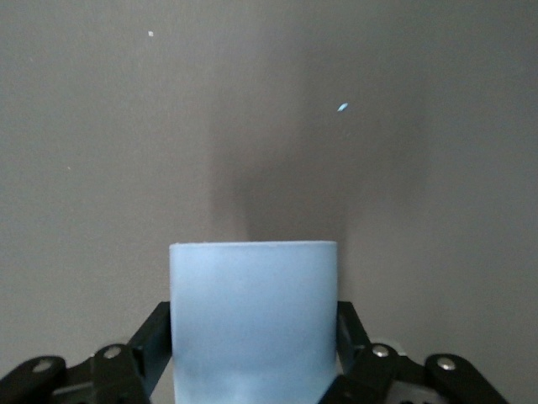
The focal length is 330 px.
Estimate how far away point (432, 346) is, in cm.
25.1
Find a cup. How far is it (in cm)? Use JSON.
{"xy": [253, 305], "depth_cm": 11.0}
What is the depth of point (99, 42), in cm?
23.2
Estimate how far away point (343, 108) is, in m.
0.243
